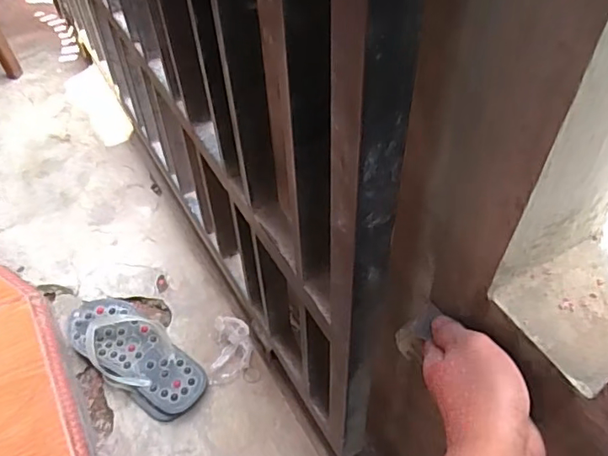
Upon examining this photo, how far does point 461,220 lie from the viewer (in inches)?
14.60

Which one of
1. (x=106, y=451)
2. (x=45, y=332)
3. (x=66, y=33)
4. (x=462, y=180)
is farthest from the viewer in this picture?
(x=66, y=33)

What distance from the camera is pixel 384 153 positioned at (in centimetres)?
32.4

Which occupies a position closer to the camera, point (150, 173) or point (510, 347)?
point (510, 347)

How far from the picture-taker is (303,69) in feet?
1.148

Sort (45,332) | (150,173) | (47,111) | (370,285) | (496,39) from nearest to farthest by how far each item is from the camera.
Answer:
1. (496,39)
2. (370,285)
3. (45,332)
4. (150,173)
5. (47,111)

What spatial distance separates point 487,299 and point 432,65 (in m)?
0.167

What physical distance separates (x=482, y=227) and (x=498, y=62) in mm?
110

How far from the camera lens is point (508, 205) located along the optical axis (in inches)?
12.61

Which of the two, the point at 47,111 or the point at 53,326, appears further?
the point at 47,111

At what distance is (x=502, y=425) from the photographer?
326 millimetres

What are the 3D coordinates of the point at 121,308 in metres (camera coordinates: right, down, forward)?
(-0.335, 0.148, 0.990)

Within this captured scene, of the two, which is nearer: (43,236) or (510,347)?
(510,347)

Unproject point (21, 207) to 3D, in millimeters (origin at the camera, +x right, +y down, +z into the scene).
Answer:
(-661, -48, 1260)

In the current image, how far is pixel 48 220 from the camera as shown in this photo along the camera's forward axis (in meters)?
1.233

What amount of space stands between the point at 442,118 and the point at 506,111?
0.059m

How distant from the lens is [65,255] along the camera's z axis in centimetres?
115.5

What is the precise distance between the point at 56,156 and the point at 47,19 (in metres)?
0.775

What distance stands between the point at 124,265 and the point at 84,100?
66.3cm

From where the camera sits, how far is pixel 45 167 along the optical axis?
136.4cm

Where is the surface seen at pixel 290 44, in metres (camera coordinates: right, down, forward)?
(-0.008, -0.118, 0.344)

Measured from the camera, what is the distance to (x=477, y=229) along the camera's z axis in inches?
14.04

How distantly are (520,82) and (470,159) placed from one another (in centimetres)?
7.0
